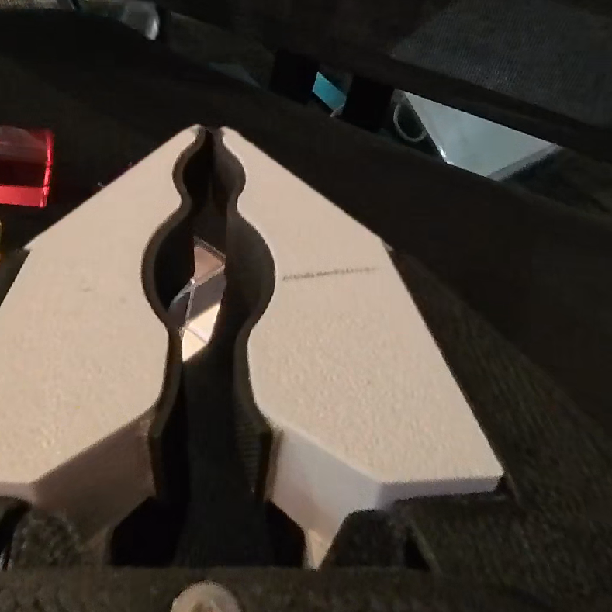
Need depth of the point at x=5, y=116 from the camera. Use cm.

27.3

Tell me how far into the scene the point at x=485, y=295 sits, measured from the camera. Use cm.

28.2

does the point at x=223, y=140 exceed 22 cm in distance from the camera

no

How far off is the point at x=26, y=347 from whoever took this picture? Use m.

0.078

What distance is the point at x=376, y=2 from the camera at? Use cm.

39.0

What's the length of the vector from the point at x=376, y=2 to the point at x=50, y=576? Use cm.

40.8

